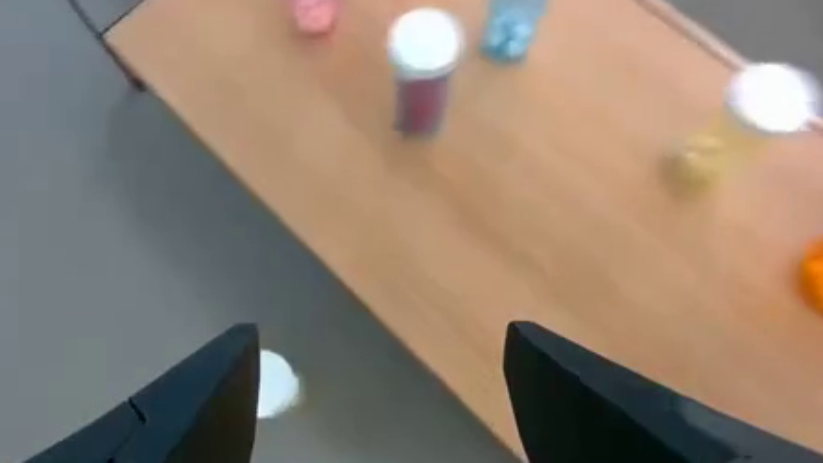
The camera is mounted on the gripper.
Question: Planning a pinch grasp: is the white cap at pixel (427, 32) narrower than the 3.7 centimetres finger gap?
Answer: Yes

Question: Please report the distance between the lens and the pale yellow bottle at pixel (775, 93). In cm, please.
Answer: 20.1 centimetres or so.

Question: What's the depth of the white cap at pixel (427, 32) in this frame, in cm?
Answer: That's 21.8 centimetres.

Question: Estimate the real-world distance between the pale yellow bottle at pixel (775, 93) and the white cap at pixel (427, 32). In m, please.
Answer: The distance is about 0.120 metres.

